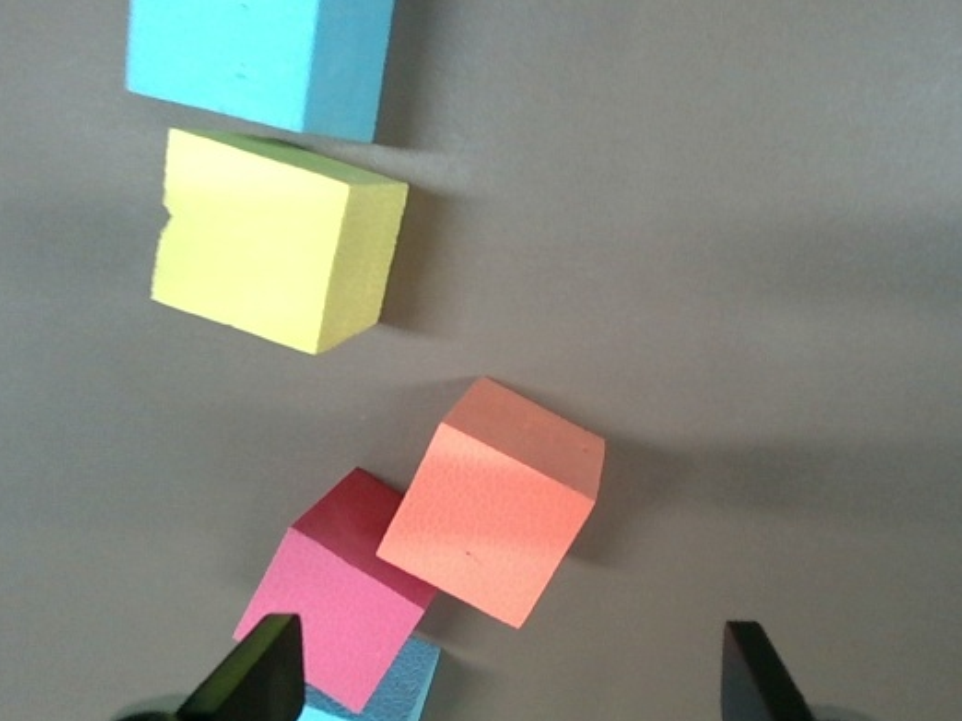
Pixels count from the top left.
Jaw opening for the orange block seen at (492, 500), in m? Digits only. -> 0.060
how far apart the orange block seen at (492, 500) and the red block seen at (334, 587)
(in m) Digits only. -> 0.075
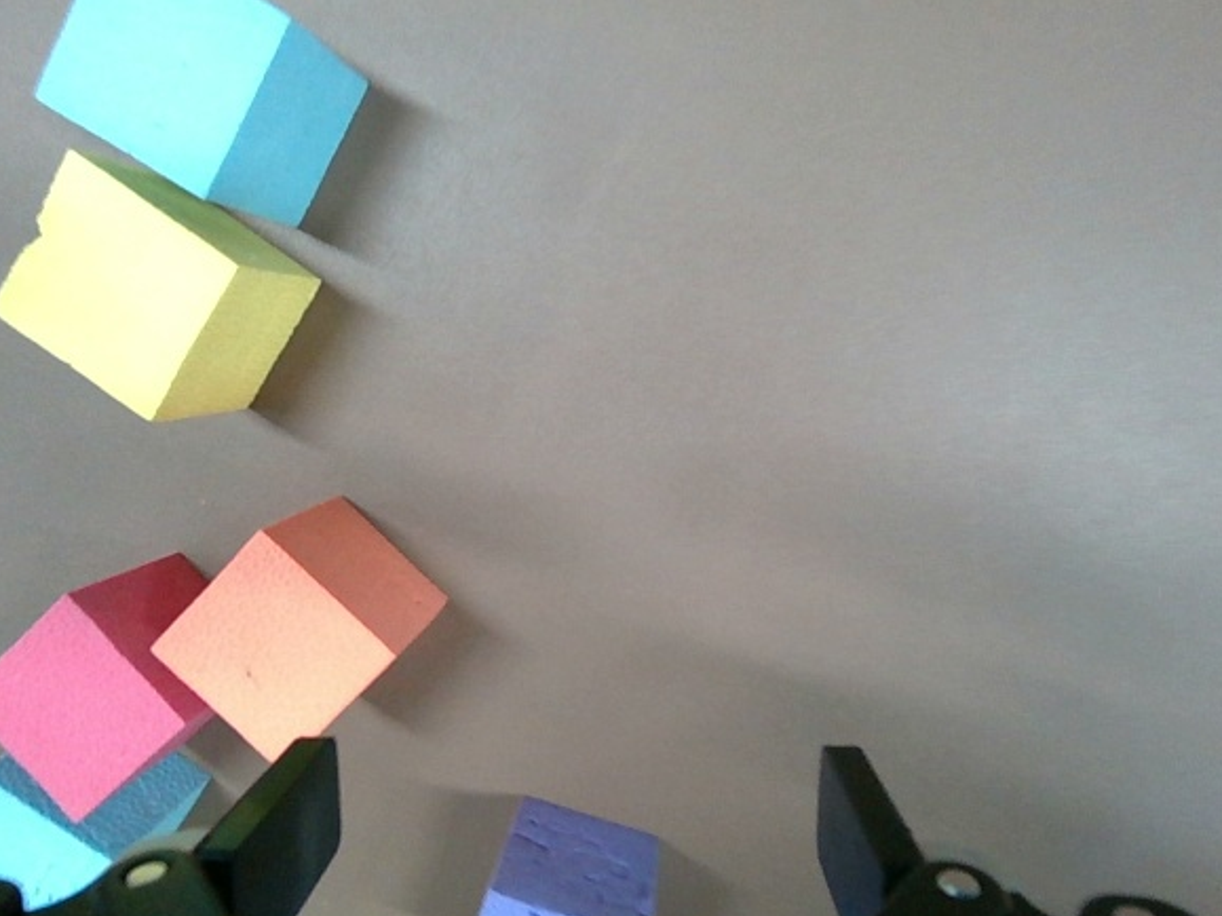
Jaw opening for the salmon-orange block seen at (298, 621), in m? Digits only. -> 0.082
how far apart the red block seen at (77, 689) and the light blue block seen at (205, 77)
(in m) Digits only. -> 0.205
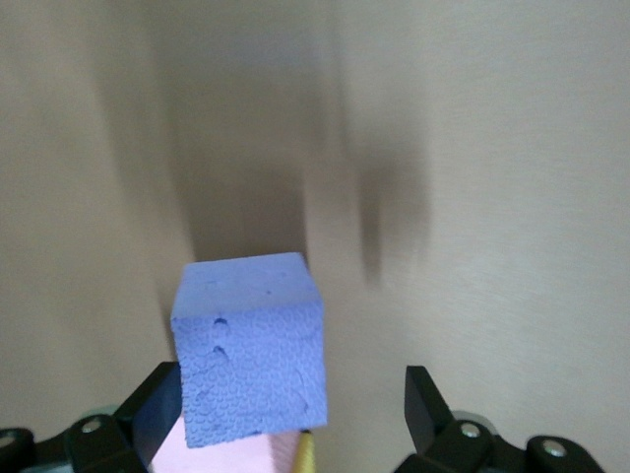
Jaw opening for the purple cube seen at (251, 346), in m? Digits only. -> 0.048
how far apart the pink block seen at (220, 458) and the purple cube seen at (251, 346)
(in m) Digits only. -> 0.090
